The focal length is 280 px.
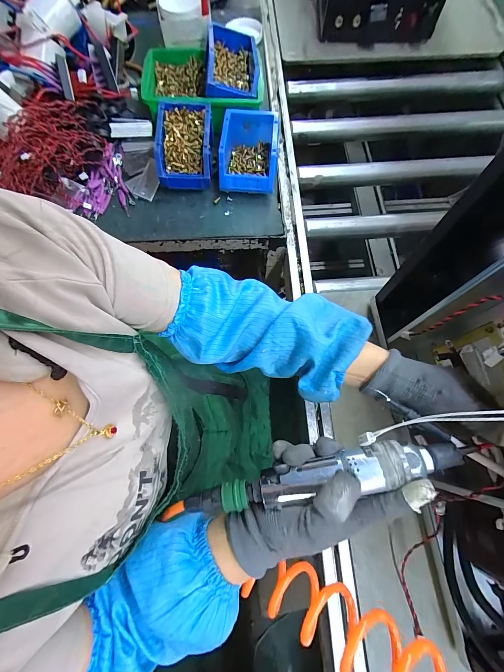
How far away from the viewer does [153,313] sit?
26.7cm

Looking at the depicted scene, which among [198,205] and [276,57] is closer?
[198,205]

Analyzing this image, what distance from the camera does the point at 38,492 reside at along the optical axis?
0.601 feet

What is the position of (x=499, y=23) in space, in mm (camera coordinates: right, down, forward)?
(764, -964, 867)

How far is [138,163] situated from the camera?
0.576m

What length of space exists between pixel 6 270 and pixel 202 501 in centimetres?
24.1

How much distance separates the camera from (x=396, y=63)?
2.618 ft

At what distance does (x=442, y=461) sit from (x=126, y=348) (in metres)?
0.299

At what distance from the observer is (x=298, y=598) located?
0.850m

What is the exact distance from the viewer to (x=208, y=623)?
0.241m

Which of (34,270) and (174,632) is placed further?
(174,632)

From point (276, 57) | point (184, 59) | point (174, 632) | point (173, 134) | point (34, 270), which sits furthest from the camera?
point (276, 57)

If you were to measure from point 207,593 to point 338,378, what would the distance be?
0.234 metres

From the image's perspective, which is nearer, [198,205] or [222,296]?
[222,296]

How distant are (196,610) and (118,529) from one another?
0.103m

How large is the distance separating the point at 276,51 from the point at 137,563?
109.5cm

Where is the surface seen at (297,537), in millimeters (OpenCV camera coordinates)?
(36, 162, 226)

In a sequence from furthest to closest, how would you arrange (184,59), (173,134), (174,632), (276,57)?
(276,57), (184,59), (173,134), (174,632)

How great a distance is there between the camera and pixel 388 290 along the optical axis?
0.466 metres

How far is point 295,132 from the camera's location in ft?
2.350

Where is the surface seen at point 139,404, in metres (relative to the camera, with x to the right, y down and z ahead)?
(-0.103, 0.063, 0.258)

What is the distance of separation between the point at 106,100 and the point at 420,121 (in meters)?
0.751

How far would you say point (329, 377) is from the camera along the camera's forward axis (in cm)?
28.4
